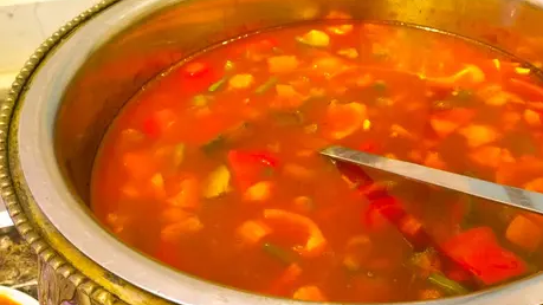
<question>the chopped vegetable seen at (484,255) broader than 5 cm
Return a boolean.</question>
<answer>False</answer>
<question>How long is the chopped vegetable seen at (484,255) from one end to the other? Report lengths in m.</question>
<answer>0.042 m.</answer>
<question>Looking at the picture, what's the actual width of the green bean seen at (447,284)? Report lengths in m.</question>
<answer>0.007 m.</answer>
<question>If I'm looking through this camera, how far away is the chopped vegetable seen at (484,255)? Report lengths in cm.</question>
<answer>53.9 cm.</answer>
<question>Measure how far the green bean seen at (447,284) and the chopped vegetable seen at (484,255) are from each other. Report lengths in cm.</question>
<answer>3.4 cm.</answer>
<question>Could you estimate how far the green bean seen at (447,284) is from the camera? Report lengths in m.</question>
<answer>0.515 m.</answer>
